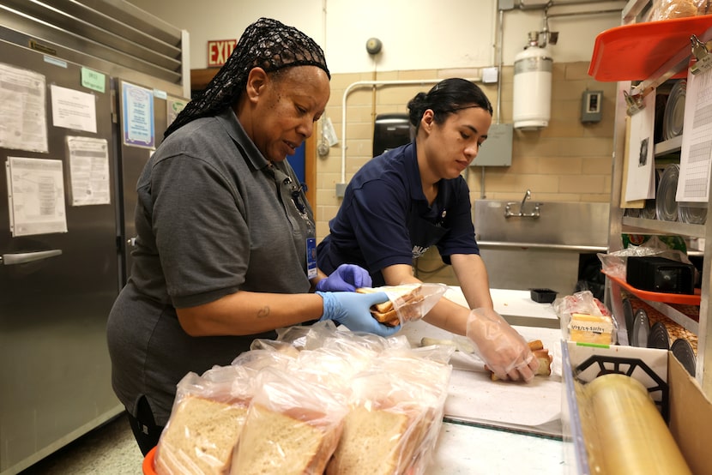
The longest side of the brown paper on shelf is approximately 0.26 metres.
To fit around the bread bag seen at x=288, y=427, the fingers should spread 0.14 metres.
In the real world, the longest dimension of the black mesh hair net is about 0.37 metres.
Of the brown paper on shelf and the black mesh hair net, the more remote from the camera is the brown paper on shelf.
